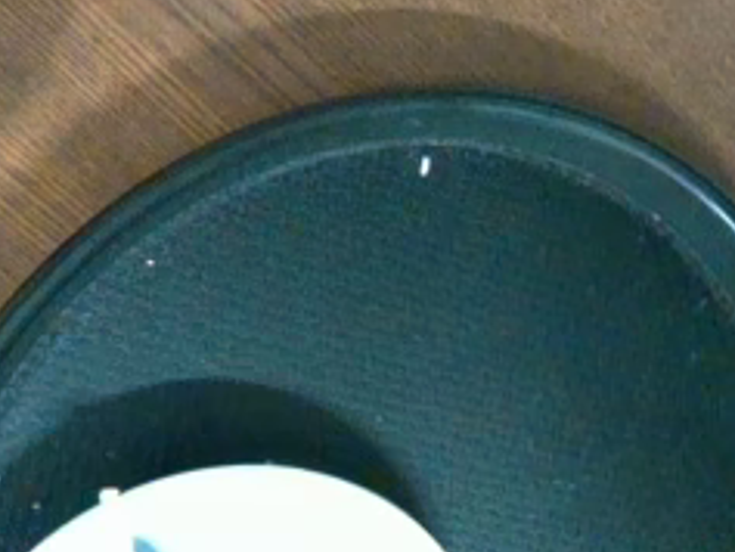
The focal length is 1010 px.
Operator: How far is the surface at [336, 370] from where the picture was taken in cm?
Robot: Its depth is about 33cm.
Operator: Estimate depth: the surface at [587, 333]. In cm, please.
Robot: Roughly 37cm from the viewpoint.
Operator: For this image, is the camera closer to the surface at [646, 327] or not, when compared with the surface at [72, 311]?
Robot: No.
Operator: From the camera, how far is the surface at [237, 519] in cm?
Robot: The depth is 32cm.
